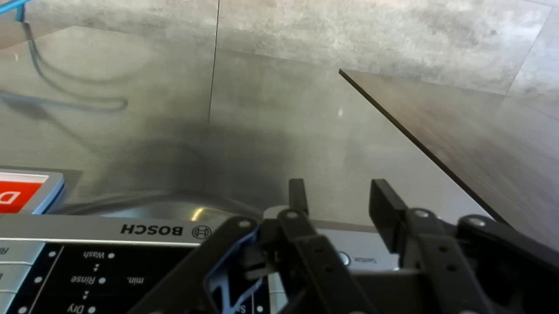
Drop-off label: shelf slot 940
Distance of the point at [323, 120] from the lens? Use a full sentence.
The point at [323, 120] lies at roughly 47.6 centimetres from the camera.

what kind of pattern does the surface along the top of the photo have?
It has a mottled grey, concrete-like pattern.

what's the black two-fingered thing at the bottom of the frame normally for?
It's a gripper, used for grasping and holding objects.

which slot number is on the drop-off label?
Slot 940

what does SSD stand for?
Solid-state drive

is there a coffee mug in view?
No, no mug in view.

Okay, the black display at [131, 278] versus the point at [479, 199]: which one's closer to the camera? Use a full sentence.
Comparing how far the black display at [131, 278] and the point at [479, 199] are from the camera, the nearer is the black display at [131, 278].

